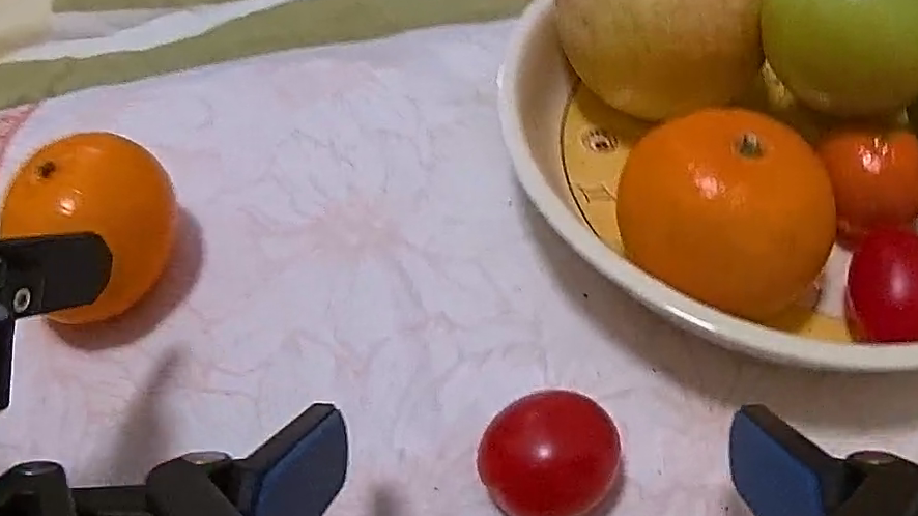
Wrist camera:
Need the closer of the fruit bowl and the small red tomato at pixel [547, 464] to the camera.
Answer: the small red tomato
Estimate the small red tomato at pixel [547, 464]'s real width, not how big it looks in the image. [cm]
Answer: approximately 3.2 cm
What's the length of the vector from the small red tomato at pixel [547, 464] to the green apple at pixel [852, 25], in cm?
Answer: approximately 13.9 cm
